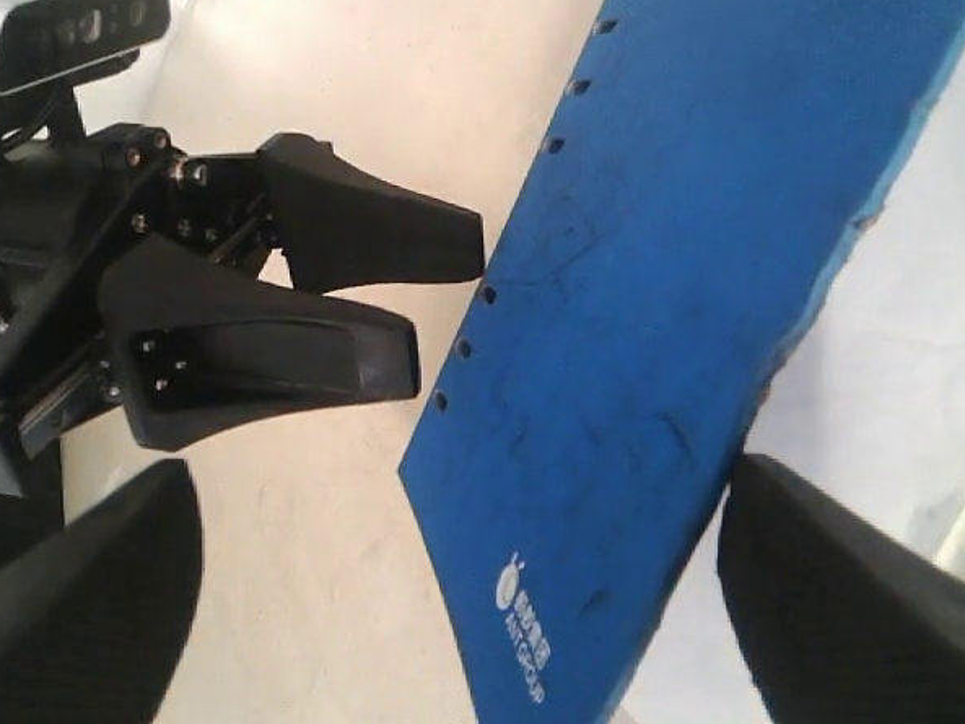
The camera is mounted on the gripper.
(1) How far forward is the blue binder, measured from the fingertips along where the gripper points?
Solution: 3.6 centimetres
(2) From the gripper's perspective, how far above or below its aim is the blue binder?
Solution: 5.8 centimetres up
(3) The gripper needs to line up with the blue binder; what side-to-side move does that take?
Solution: 5.0 centimetres right
